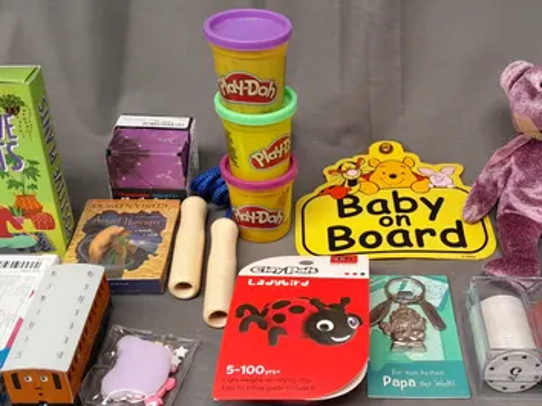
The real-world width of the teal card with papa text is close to seven centimetres.
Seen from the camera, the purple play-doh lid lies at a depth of ninety centimetres.
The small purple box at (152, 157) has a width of seven centimetres.
